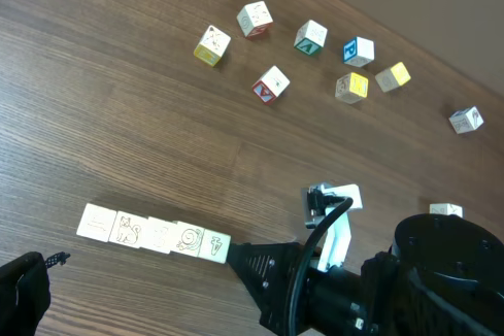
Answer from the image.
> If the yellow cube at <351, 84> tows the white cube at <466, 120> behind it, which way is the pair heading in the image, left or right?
Left.
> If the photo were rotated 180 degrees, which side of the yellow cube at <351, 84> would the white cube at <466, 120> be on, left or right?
Left.
